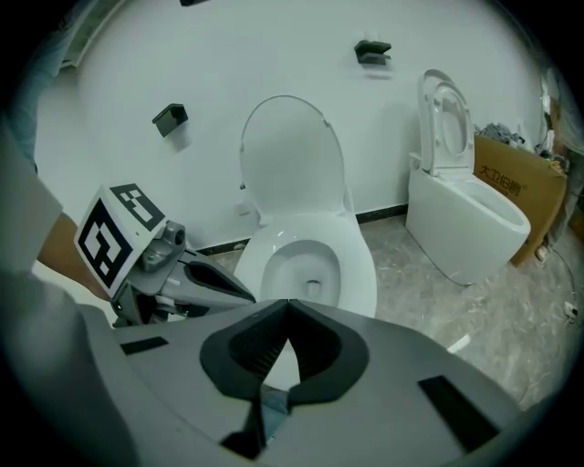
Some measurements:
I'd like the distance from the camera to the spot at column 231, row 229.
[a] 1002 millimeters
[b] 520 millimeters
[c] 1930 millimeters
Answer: a
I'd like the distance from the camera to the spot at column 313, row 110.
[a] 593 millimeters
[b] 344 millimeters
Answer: b
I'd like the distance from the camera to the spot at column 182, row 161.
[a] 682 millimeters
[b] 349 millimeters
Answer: a
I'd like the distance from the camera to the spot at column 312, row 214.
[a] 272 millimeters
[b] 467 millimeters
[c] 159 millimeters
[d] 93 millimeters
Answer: b
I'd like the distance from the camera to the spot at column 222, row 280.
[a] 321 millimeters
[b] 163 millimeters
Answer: b
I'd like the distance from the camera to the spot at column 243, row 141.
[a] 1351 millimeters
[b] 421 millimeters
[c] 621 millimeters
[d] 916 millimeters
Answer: b
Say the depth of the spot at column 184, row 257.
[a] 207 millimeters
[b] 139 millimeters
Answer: b
